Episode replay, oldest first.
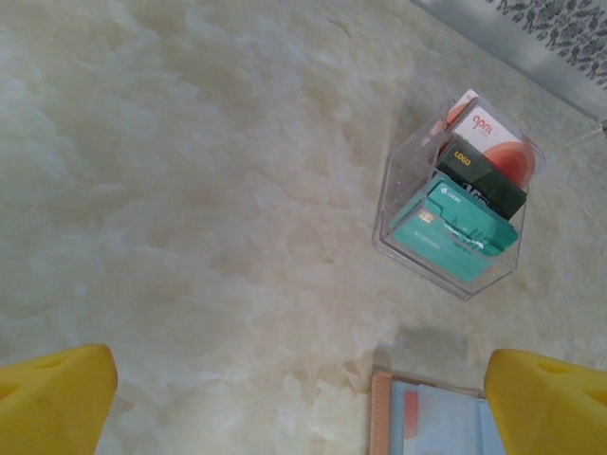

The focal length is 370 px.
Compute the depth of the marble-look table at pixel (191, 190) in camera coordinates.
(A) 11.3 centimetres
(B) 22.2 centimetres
B
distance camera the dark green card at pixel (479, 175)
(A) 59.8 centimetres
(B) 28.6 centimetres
B
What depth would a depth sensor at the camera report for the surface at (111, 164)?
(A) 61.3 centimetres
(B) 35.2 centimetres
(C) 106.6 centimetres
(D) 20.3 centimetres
D
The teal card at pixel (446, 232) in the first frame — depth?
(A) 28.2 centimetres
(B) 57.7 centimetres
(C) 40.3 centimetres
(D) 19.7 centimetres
A
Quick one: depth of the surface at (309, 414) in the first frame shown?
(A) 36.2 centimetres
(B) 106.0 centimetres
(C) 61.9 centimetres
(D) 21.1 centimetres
D
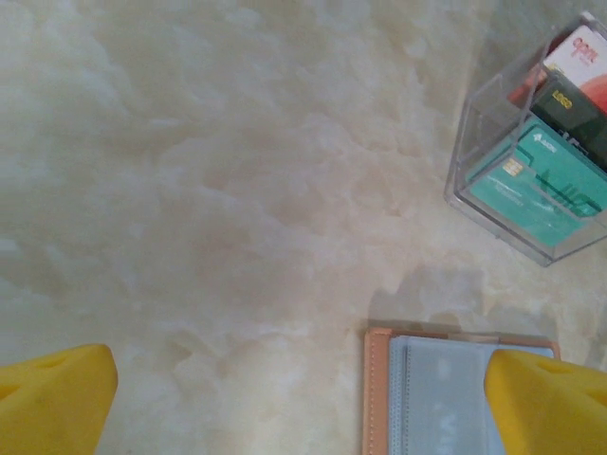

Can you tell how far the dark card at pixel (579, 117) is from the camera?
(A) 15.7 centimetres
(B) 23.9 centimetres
B
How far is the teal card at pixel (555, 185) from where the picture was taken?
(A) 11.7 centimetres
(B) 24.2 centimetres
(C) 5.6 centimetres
B
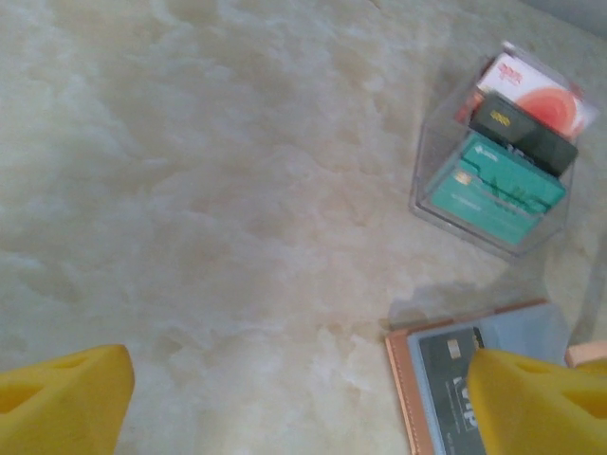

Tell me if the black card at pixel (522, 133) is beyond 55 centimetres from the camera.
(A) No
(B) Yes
A
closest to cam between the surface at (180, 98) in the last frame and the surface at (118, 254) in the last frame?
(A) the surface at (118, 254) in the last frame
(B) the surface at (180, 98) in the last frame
A
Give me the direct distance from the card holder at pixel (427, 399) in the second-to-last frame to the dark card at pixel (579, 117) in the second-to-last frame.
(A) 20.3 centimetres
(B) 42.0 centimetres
A
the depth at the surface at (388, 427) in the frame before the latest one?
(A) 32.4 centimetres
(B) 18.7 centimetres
B
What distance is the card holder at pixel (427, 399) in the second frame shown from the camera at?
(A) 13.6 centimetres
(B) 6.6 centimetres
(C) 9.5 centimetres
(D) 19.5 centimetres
D
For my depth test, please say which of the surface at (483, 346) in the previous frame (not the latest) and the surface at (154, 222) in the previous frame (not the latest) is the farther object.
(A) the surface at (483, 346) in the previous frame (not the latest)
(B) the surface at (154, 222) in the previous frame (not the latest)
A
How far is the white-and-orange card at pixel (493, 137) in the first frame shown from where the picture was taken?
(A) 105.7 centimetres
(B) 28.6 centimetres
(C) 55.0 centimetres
B
